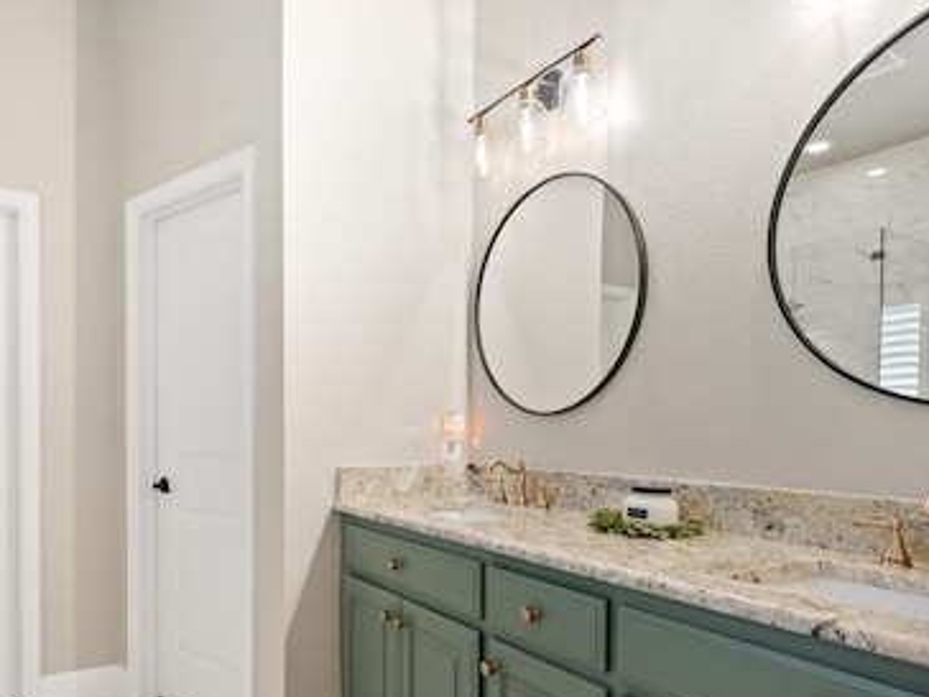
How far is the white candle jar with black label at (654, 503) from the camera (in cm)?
185.7
